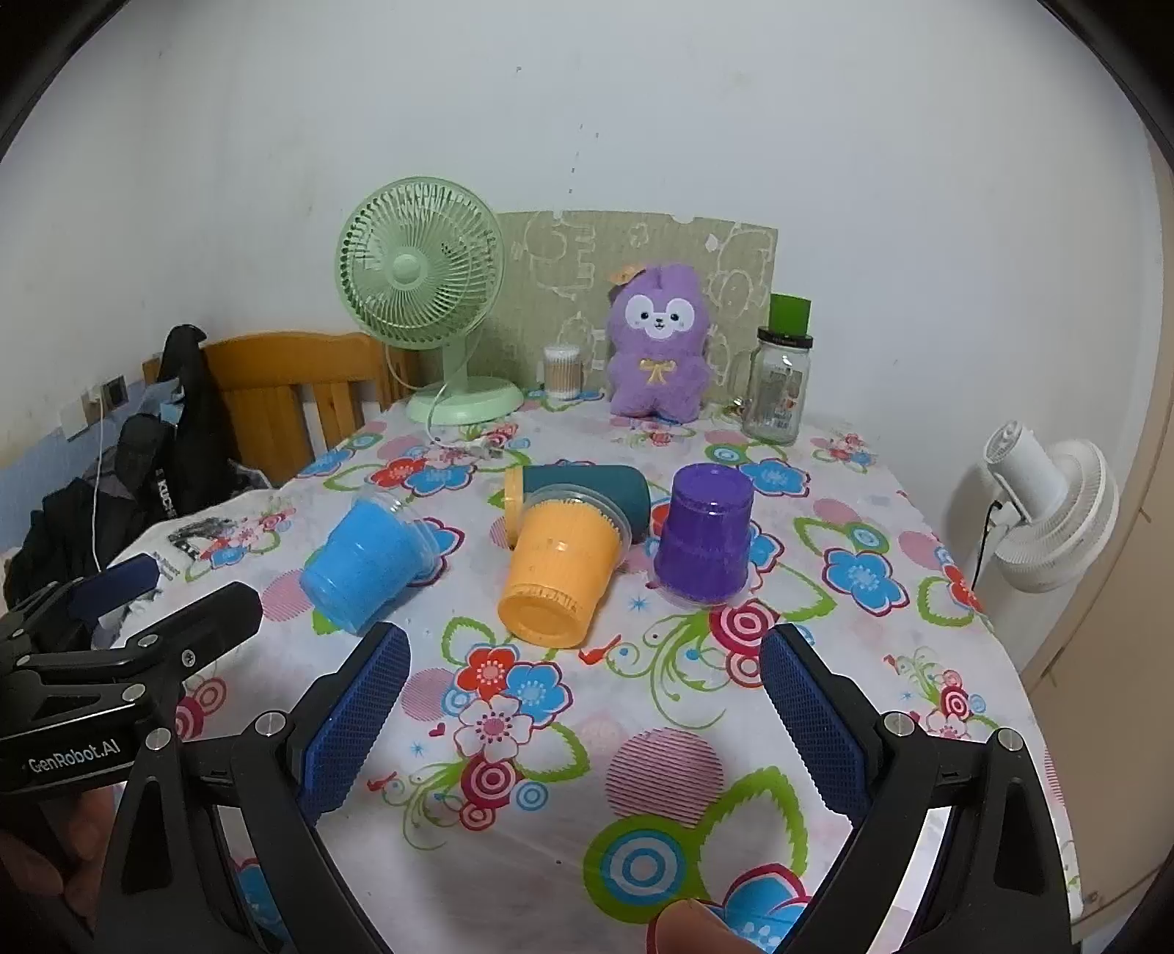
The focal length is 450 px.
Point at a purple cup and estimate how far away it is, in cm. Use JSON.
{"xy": [705, 536], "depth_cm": 27.1}
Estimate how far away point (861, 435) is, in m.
0.582
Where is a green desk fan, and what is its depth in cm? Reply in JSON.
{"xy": [423, 294], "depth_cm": 45.3}
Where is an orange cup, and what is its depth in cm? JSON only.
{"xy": [566, 573], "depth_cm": 24.6}
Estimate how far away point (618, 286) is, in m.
0.607
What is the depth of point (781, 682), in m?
0.098
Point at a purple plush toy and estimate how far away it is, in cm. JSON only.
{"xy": [657, 342], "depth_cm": 54.8}
